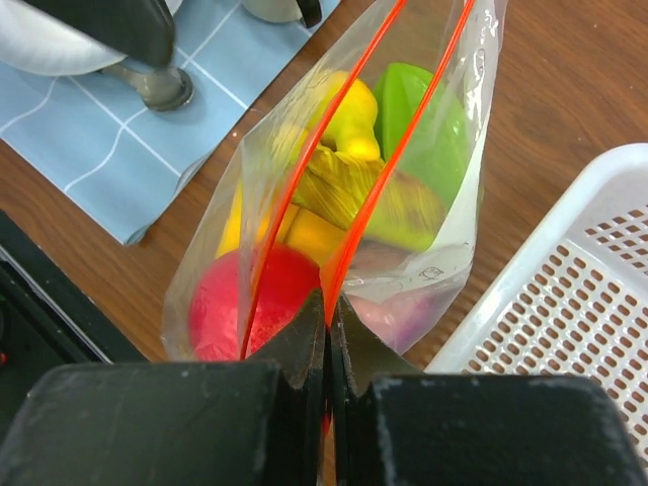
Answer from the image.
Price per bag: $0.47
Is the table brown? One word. Yes
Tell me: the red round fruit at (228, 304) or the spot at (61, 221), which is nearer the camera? the red round fruit at (228, 304)
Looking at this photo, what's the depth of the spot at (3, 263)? 35.9 cm
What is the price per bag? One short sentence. The price per bag is $0.47.
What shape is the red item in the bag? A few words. Round, like a ball
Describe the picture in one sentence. A gripper holds a clear plastic bag with a red drawstring, filled with colourful items that look like toy produce, above a wooden surface with a white basket and a blue cloth nearby.
